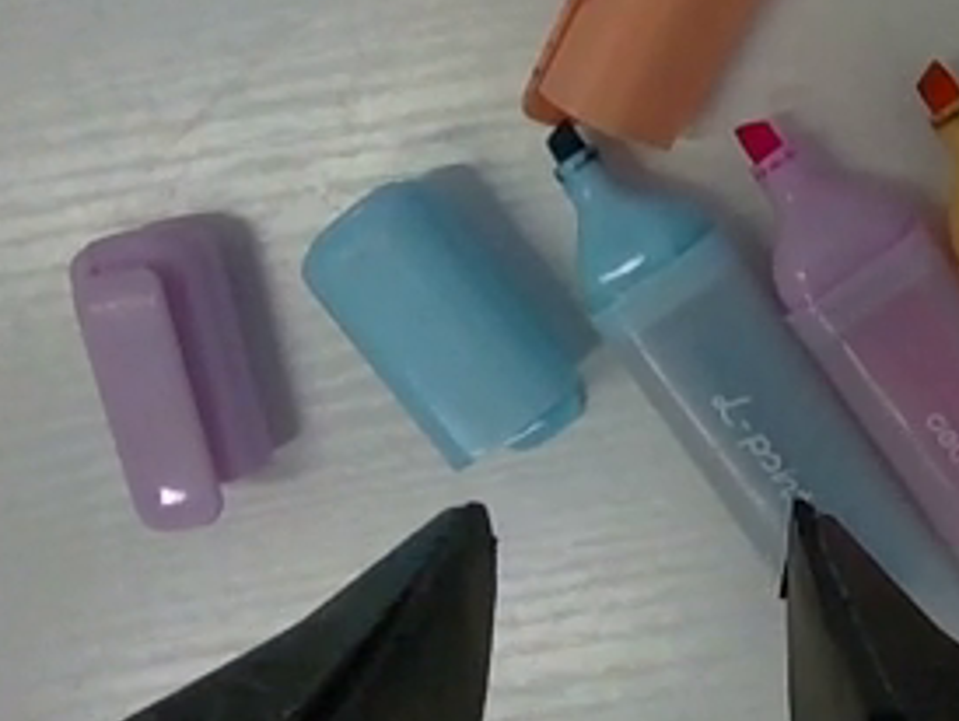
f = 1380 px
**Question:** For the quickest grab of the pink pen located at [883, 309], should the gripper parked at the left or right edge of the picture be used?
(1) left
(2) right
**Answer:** 2

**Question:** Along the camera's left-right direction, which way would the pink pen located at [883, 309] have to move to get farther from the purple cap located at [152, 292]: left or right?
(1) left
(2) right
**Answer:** 2

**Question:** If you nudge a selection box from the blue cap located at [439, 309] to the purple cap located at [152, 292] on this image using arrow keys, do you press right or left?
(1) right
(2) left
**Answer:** 2

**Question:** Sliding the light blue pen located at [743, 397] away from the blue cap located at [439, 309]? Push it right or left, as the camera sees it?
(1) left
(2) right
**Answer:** 2

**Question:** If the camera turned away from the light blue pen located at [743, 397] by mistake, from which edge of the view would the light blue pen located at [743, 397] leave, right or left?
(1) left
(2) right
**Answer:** 2

